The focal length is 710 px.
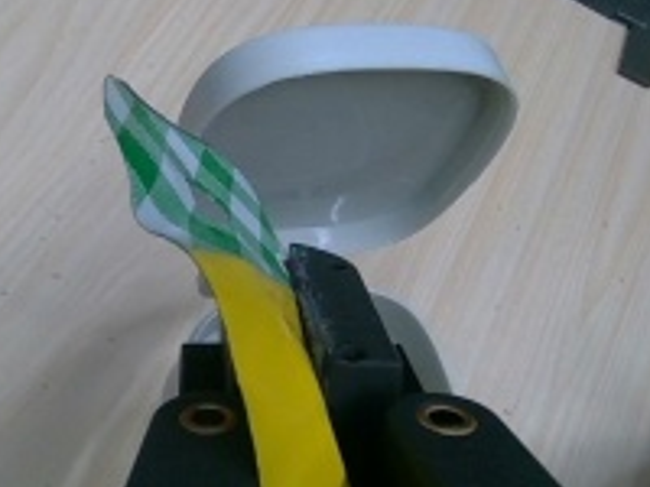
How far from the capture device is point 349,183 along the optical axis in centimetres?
18.7

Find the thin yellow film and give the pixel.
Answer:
[281, 423]

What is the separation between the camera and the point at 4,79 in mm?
311

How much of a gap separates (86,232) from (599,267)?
248 mm

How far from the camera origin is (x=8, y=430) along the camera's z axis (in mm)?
247

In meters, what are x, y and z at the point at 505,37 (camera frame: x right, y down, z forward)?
(0.099, -0.116, 0.419)

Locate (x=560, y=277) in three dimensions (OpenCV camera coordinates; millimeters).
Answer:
(111, 17, 358)

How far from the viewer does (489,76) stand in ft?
0.476

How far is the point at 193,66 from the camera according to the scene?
1.135 ft

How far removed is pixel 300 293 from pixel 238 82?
1.87 inches

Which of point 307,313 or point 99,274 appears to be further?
point 99,274

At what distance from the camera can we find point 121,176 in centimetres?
30.8

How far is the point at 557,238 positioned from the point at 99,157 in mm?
225

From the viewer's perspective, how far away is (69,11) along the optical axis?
339mm

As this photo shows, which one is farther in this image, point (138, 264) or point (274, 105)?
point (138, 264)

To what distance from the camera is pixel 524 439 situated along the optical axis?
31.4 cm

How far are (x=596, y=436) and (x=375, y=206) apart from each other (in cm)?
19.1

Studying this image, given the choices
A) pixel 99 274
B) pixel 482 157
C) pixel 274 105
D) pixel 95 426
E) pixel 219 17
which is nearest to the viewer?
pixel 274 105

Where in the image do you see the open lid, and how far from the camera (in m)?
(362, 137), 0.170 m
